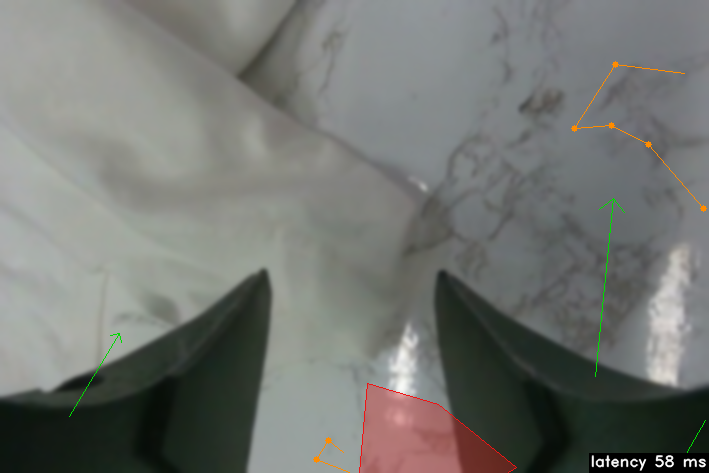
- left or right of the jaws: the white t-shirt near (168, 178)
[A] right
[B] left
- B
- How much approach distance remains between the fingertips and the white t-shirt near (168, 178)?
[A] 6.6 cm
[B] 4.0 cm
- B
